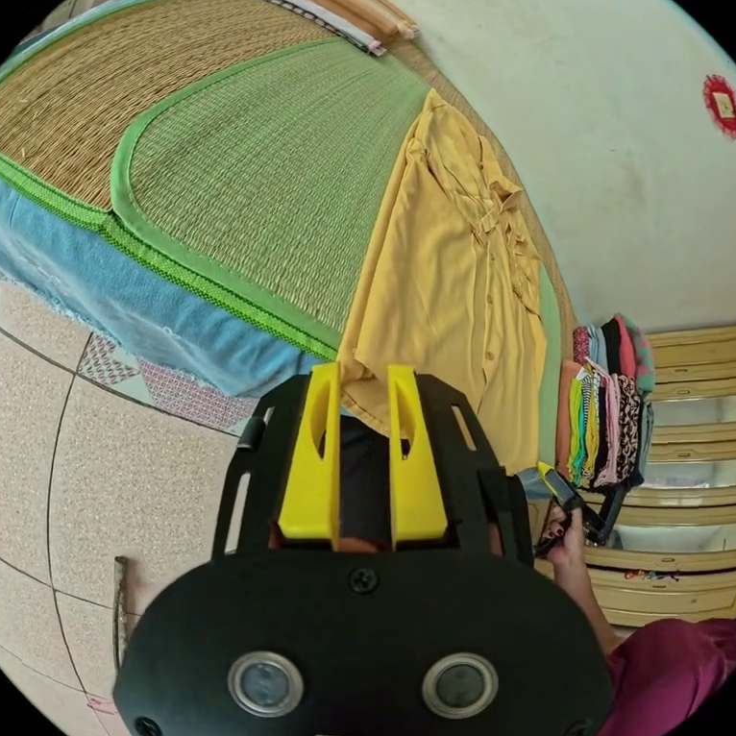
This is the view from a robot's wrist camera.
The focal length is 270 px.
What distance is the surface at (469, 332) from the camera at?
48.8 cm
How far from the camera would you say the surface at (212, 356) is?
28.6 cm
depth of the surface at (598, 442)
95.0 cm
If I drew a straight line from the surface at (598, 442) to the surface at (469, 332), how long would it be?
106.9 cm
